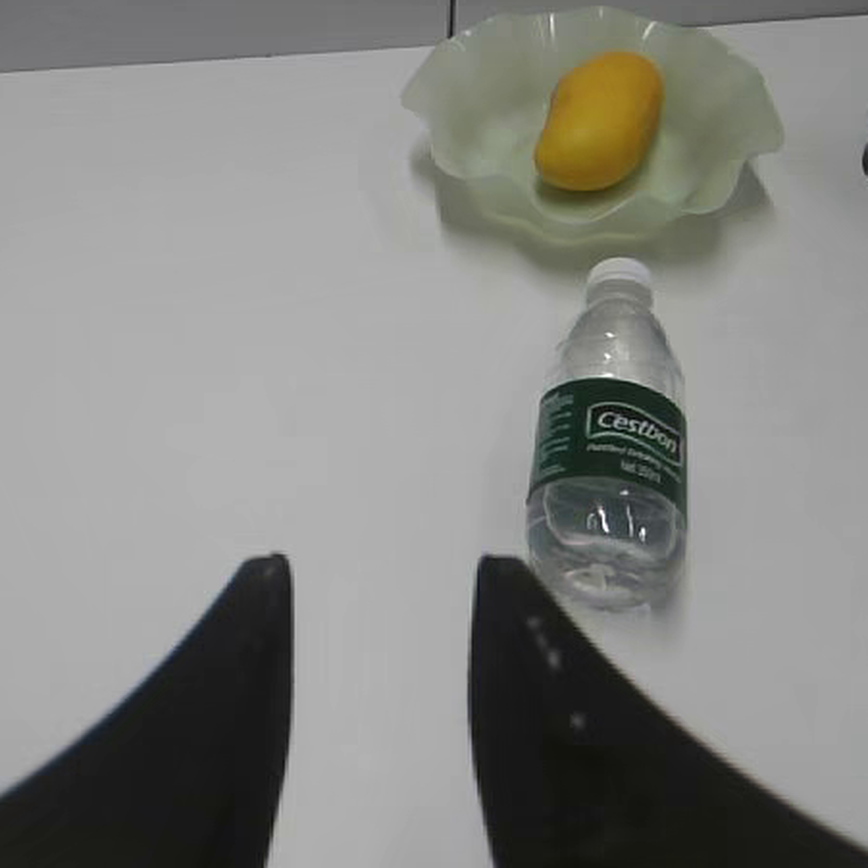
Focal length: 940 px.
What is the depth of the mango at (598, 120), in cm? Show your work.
Actual span: about 6.3 cm
Endpoints: (551, 104), (651, 138)
Apparent span = sqrt((651 - 551)^2 + (138 - 104)^2) = 106 px
Depth = focal length * actual span / apparent span = 940 * 6.3 / 106 = 55.9 cm
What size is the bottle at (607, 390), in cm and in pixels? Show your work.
Actual span: about 16.0 cm
Endpoints: (607, 260), (607, 609)
Apparent span = 609 - 260 = 349 px
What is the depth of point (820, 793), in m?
0.335
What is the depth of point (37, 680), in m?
0.376
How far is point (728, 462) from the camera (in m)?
0.434
